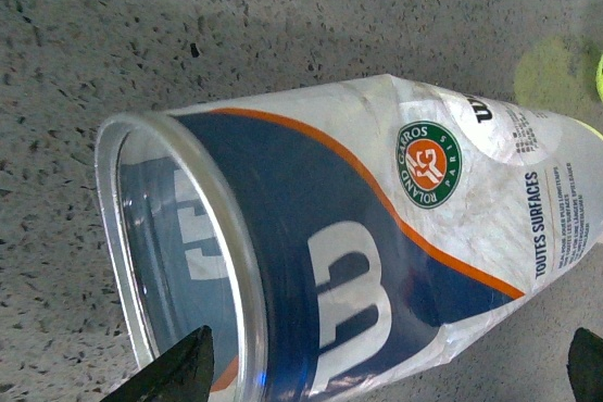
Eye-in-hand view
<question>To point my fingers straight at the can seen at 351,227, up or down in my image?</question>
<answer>up</answer>
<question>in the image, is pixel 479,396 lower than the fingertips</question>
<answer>yes</answer>
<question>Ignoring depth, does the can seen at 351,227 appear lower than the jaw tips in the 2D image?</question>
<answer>no</answer>
